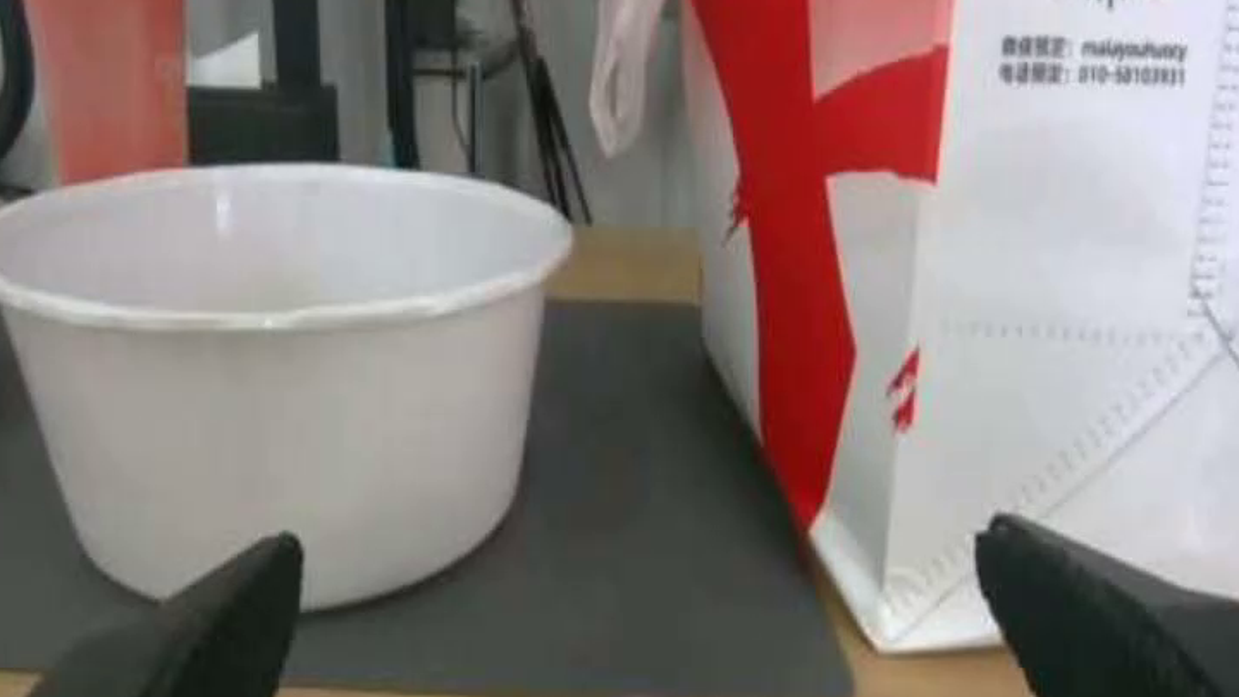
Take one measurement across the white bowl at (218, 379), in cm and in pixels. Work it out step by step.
Actual size ≈ 17.8 cm
Edge pixels: (20, 366), (529, 400)
Size in pixels = √((529 − 20)² + (400 − 366)²) = 510 px
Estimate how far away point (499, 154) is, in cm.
290.7
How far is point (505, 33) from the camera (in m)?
2.847
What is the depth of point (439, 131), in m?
1.892
